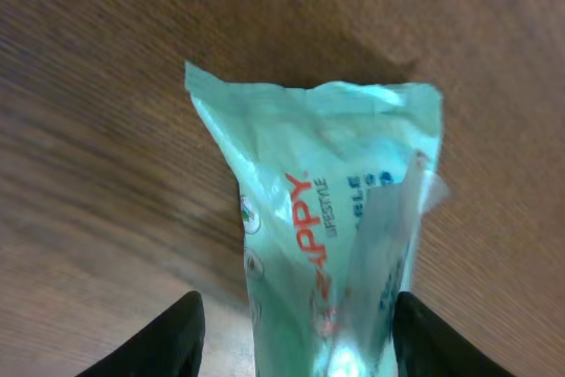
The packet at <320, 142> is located 0.05 m from the end effector's fingertips.
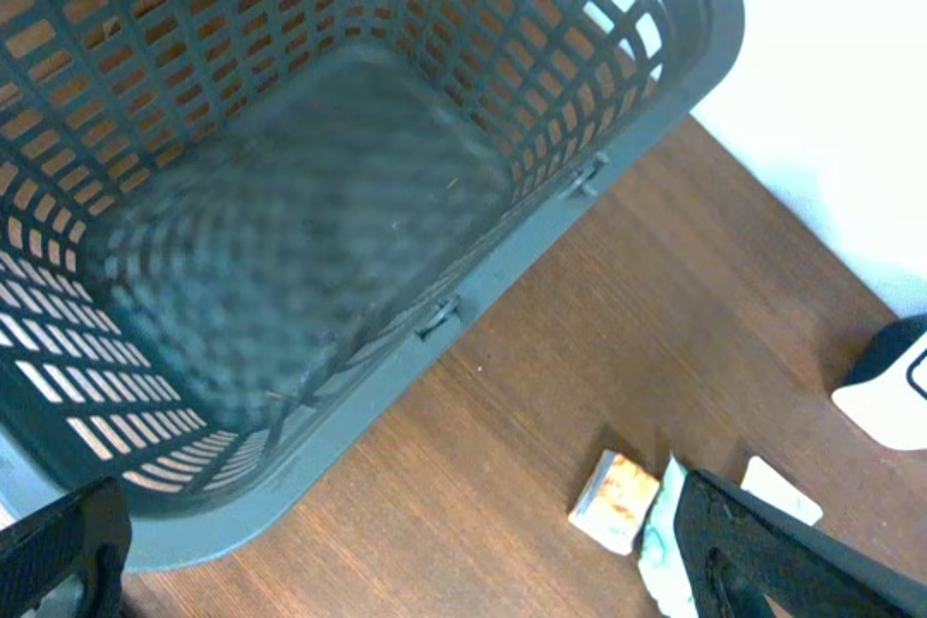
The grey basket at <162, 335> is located 0.42 m from the end effector's fingertips.
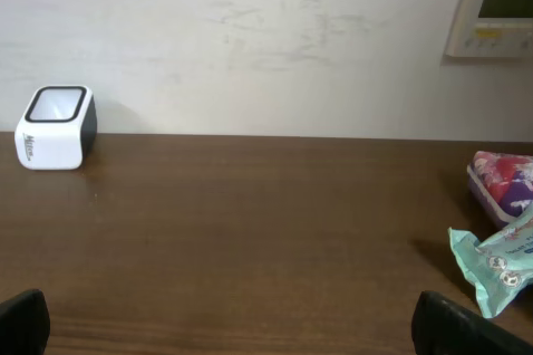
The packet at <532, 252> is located 0.33 m from the end effector's fingertips.
